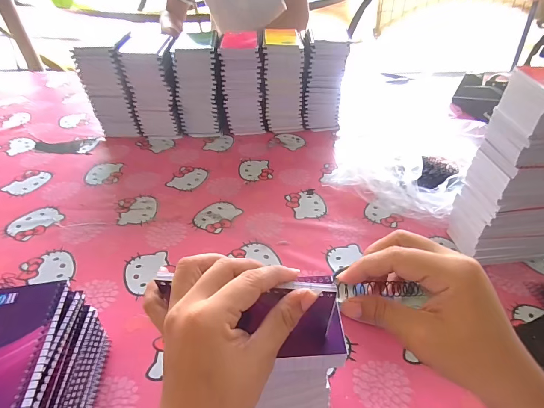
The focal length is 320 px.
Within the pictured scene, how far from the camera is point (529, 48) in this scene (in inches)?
67.86

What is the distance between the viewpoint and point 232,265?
22.4 centimetres

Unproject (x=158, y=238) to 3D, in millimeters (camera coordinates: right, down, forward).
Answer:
(-194, 60, 566)

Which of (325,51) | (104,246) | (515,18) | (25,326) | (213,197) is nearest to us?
(25,326)

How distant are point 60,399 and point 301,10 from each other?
1.168 m

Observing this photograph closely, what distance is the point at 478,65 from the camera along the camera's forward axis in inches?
69.18

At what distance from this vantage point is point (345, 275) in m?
0.221

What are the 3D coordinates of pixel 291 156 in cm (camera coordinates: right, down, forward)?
(4.9, -11.1, 76.1)

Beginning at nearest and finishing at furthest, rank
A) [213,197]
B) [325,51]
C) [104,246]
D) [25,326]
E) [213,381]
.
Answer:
[213,381] → [25,326] → [104,246] → [213,197] → [325,51]

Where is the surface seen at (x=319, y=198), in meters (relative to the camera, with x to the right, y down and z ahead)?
(0.096, -0.010, 0.638)

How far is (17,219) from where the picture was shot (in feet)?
1.962

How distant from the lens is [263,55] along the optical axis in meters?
0.719

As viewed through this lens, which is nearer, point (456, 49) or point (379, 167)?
point (379, 167)

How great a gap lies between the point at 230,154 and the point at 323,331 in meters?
0.562

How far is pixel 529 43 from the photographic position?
1.716 metres

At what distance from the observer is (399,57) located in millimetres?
1741

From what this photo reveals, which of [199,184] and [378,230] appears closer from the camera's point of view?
[378,230]

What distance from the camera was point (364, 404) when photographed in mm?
368

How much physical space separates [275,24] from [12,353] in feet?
3.743

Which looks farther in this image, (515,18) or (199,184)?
(515,18)

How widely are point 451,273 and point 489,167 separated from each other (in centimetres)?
34.4

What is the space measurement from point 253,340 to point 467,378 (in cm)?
12.7

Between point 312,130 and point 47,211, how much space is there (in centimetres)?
61.1
